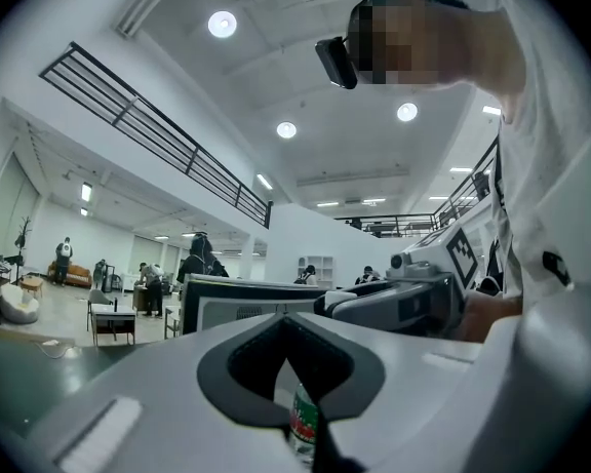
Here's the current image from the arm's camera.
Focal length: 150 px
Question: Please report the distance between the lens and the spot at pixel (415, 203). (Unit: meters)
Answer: That's 6.997 meters.

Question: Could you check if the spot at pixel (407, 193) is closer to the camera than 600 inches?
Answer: yes

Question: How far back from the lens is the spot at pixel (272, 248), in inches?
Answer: Maybe 188.3 inches.

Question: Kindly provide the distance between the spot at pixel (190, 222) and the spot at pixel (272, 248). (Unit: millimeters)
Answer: 2526 millimeters or so.

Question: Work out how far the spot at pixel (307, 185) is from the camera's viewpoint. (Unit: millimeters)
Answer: 7113 millimeters from the camera.

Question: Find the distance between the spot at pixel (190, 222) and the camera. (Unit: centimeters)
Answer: The depth is 362.1 centimeters.

